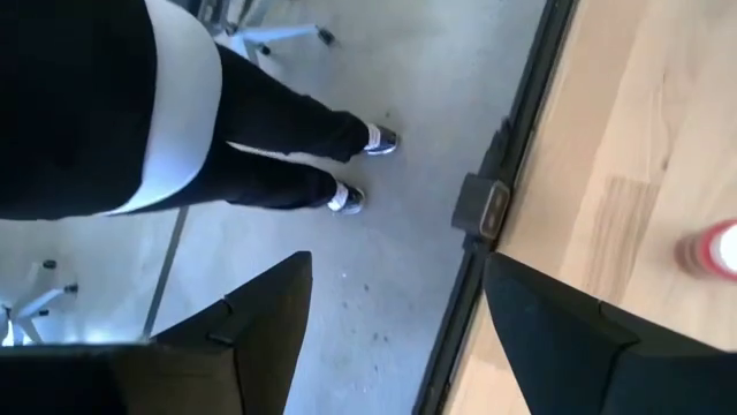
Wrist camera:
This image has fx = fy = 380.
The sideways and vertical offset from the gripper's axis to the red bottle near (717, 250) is 17 centimetres to the right and 3 centimetres down.
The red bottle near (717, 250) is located 18 centimetres from the end effector's fingertips.
